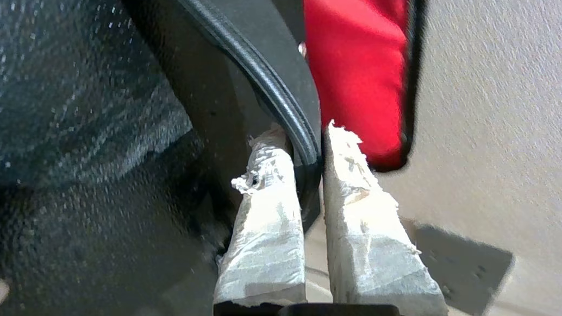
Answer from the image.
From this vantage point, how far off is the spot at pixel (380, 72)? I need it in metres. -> 0.254 m
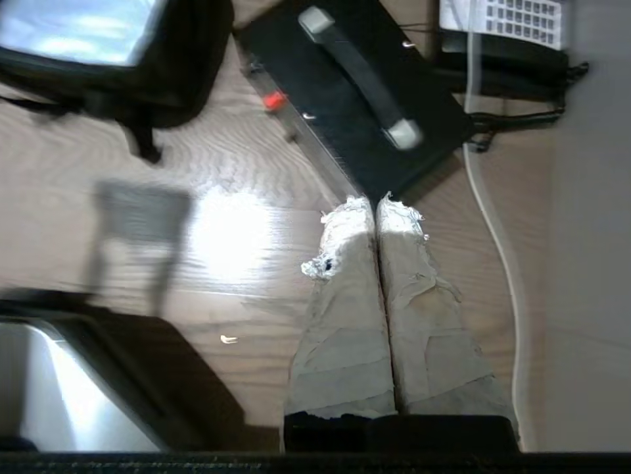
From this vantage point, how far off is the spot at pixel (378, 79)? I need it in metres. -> 0.503 m
